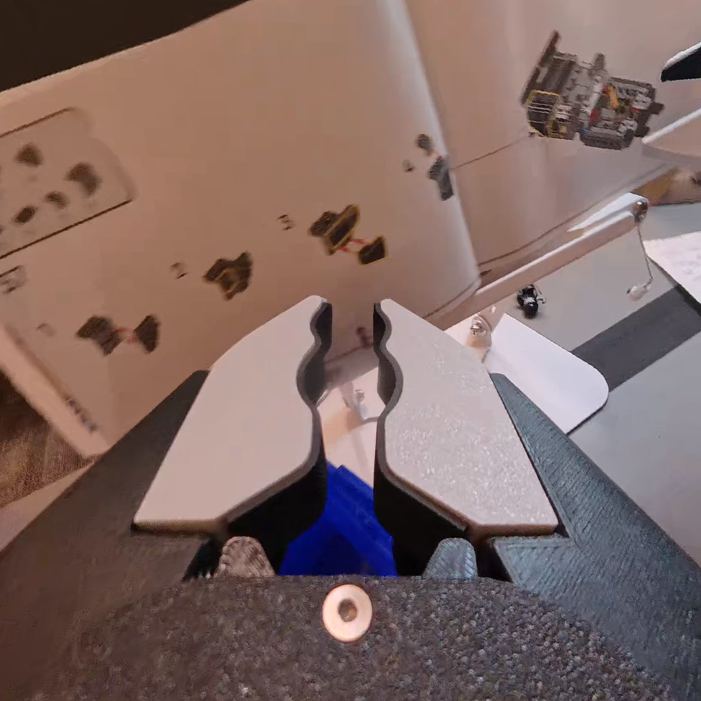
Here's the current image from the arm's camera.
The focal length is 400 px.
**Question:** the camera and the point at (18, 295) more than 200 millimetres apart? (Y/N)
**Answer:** N

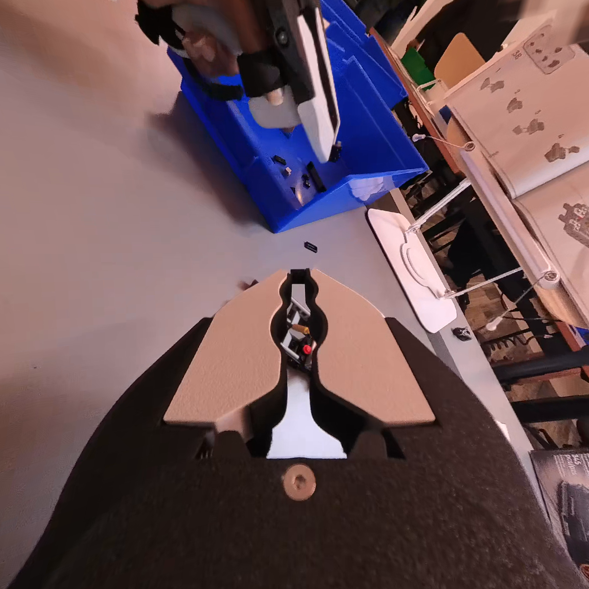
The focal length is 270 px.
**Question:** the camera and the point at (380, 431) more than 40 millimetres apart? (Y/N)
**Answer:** Y

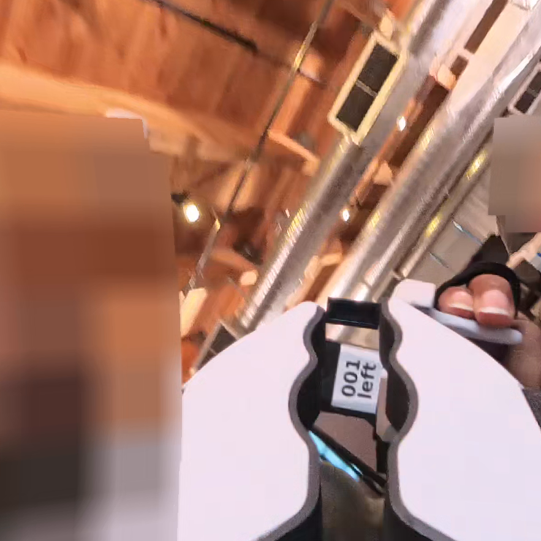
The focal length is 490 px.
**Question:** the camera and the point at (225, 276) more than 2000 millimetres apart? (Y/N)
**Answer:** Y

